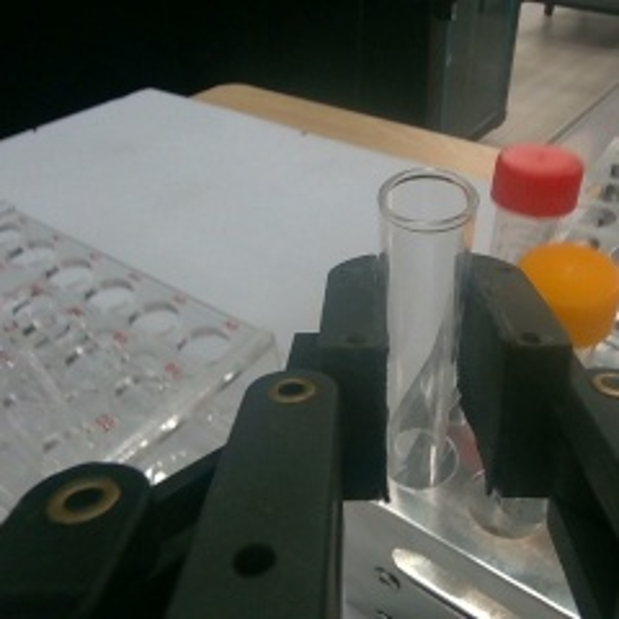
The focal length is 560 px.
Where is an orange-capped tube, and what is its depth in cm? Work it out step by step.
Pixel: (573, 274)
Opposite edges: (553, 244), (612, 329)
Size in pixels = √((612 − 553)² + (329 − 244)²) = 103 px
Physical size ≈ 2.0 cm
Depth = focal length × physical size ÷ size in pixels = 560 × 2.0 ÷ 103 = 10.9 cm
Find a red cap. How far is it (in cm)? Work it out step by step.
Pixel: (540, 168)
Opposite edges: (493, 180), (579, 180)
Size in pixels = 579 − 493 = 86 px
Physical size ≈ 2.0 cm
Depth = focal length × physical size ÷ size in pixels = 560 × 2.0 ÷ 86 = 13.0 cm
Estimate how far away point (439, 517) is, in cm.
12.9
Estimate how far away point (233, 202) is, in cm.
38.6
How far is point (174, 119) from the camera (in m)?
0.496
